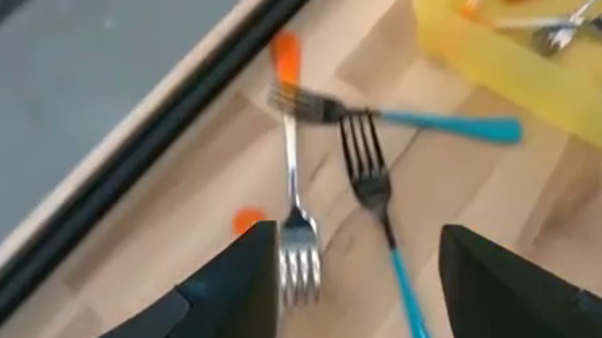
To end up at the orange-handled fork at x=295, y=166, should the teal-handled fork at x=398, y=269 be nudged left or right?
left
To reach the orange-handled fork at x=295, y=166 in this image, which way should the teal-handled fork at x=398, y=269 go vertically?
up
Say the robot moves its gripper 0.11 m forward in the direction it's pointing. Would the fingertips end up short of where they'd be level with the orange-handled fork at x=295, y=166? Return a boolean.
true
